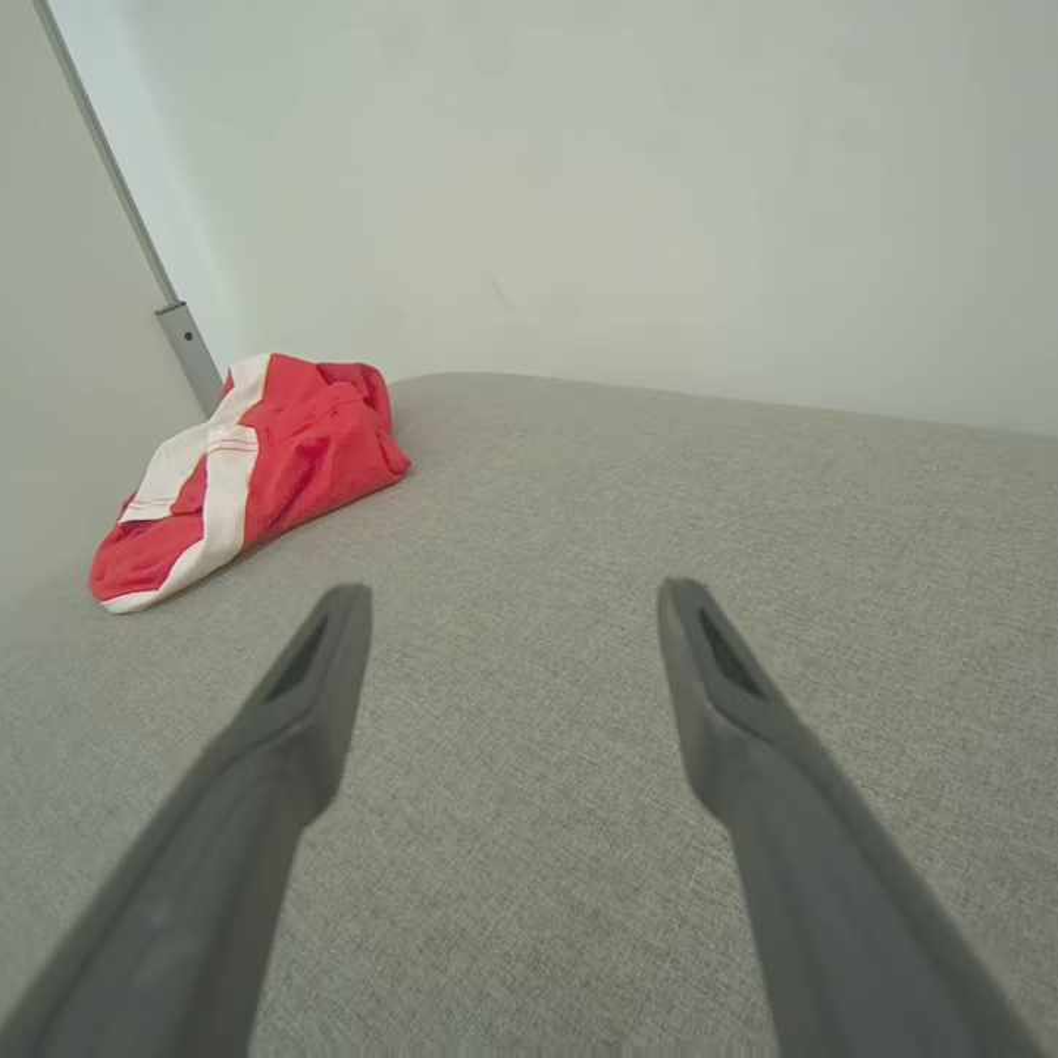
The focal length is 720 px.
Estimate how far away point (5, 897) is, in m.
0.265
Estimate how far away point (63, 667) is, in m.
0.374
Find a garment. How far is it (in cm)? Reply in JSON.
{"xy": [244, 465], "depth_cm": 43.5}
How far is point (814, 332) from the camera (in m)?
0.544
